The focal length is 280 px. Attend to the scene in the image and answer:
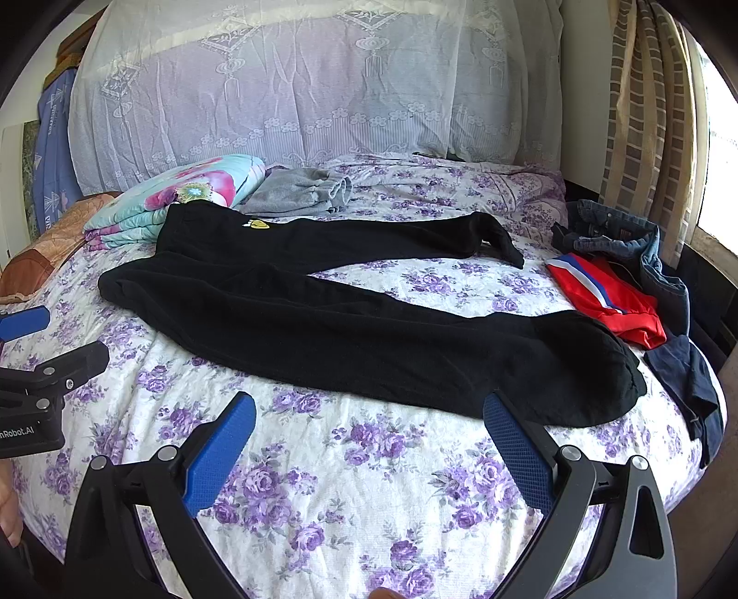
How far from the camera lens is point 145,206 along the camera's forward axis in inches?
17.32

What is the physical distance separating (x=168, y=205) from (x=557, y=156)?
3.790 ft

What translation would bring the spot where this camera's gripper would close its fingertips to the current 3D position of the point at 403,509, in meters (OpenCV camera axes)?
(0.020, 0.086, 0.019)

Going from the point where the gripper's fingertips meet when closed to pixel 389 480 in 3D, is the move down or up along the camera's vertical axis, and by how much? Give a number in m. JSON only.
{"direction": "down", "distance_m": 0.074}

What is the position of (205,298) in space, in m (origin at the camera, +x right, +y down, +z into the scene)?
(-0.188, -0.018, 0.286)

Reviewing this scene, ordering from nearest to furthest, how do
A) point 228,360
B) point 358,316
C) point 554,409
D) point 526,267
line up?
point 554,409
point 228,360
point 358,316
point 526,267

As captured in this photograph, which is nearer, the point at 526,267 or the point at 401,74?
the point at 526,267

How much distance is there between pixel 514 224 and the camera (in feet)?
2.161

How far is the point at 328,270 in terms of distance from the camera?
0.403 meters

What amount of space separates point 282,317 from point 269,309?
1.9cm

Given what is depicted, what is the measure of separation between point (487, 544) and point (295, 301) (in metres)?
0.309

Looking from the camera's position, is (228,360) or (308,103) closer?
(228,360)

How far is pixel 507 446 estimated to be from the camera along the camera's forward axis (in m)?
0.085

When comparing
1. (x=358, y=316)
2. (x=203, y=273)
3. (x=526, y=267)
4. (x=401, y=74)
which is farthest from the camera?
(x=401, y=74)

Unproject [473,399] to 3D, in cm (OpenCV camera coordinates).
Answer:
(8.7, 7.1, 22.2)

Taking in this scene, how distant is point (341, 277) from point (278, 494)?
11.48 inches

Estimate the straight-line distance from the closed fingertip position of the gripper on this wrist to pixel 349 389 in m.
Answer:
0.102

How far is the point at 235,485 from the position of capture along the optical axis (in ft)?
0.499

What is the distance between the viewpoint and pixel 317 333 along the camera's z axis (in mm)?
273

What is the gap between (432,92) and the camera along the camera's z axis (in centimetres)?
62.2

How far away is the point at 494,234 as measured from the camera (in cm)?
44.5

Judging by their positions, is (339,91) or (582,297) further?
(339,91)

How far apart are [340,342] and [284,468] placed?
0.427ft

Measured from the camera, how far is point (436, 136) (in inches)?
27.85

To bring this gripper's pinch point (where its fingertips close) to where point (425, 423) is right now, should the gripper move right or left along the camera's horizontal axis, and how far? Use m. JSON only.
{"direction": "right", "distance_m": 0.042}

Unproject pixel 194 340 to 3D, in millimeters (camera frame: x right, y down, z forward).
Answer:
(-181, 27, 254)

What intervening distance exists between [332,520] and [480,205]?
2.459 feet
